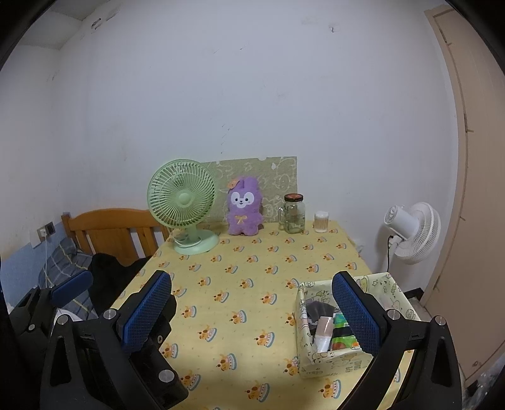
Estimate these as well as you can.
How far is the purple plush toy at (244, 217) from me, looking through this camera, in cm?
Around 72.5 centimetres.

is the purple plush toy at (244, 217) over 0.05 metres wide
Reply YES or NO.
YES.

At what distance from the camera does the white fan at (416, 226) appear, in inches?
Around 23.7 inches.

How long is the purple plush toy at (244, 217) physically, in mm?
Around 223 millimetres.

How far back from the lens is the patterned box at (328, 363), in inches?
Around 7.6 inches.

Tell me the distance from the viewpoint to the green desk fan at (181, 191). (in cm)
Around 52.7 centimetres.

